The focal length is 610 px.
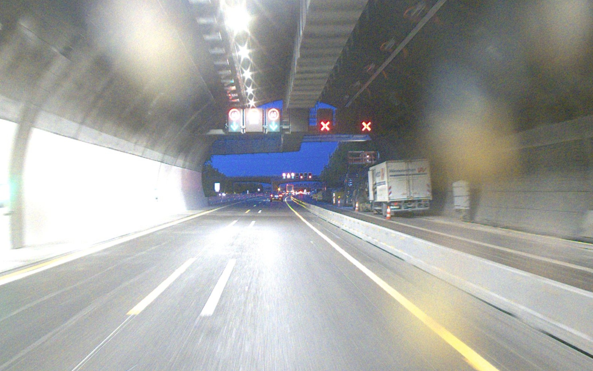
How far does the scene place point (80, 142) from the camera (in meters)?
19.6

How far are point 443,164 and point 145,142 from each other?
17.9m

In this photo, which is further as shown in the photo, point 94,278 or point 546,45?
point 546,45

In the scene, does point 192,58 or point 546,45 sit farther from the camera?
point 192,58

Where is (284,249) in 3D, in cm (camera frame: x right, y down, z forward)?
(-32, 162, 1617)

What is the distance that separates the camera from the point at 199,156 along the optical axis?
47796 mm

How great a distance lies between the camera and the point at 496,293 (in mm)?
8289

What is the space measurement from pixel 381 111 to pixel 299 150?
60.6 ft

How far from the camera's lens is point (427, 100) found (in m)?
31.3

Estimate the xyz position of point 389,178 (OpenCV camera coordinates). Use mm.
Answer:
(5405, -376, 35364)

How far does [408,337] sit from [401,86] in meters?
27.0

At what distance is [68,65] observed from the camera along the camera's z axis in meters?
15.1

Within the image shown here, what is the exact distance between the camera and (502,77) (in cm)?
2262

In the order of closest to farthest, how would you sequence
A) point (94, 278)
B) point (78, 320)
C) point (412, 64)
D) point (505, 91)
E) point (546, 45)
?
point (78, 320) → point (94, 278) → point (546, 45) → point (505, 91) → point (412, 64)

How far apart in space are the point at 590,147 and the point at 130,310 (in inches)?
666

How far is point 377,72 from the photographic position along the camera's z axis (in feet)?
102

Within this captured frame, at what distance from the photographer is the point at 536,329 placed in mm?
6896

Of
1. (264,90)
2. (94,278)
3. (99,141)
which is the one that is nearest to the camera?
(94,278)

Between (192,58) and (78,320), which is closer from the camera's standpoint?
(78,320)

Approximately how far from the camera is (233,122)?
1557 inches

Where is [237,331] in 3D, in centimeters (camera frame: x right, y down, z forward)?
(-64, 150, 654)

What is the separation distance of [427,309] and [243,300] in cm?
254

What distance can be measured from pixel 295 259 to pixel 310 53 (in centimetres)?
1080
